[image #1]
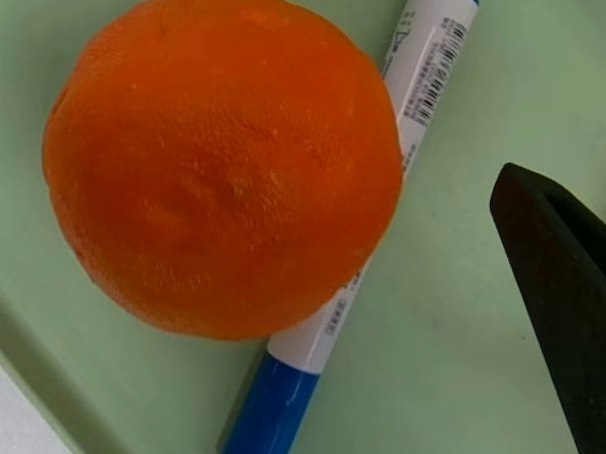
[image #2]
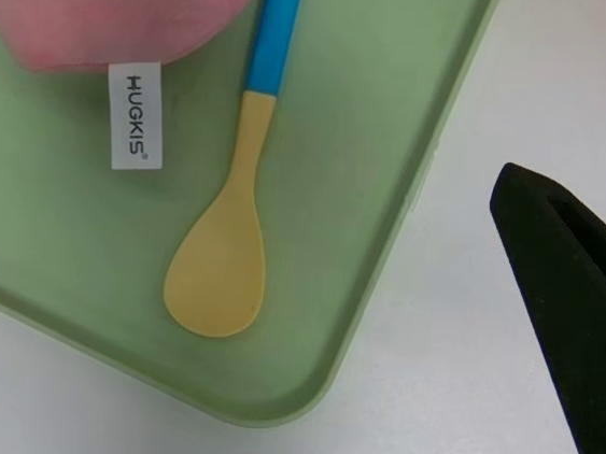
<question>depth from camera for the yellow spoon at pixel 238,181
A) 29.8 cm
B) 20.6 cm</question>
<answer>A</answer>
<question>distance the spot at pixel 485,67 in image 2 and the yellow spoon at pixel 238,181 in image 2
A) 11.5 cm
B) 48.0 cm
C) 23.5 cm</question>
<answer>A</answer>
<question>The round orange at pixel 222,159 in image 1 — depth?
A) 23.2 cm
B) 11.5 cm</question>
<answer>B</answer>
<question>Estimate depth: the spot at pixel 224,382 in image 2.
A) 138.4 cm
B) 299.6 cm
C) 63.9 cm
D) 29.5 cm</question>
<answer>D</answer>
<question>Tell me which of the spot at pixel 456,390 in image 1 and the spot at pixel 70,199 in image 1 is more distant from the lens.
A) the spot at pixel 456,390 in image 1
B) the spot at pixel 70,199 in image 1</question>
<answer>A</answer>
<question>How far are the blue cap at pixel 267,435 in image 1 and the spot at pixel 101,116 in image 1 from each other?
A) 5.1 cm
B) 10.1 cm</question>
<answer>B</answer>
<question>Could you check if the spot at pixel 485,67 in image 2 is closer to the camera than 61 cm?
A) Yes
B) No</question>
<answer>A</answer>
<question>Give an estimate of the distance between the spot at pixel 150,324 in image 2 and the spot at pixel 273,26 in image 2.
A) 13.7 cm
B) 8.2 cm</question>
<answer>A</answer>
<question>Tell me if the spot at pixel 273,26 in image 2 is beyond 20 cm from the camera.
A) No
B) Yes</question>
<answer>B</answer>
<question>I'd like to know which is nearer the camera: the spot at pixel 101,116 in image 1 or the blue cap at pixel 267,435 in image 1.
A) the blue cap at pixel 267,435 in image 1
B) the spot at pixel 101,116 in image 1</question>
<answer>B</answer>
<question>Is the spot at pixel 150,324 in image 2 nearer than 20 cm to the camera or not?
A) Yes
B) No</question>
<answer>B</answer>
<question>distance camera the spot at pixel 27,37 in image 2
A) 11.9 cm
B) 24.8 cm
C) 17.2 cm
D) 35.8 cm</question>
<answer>B</answer>
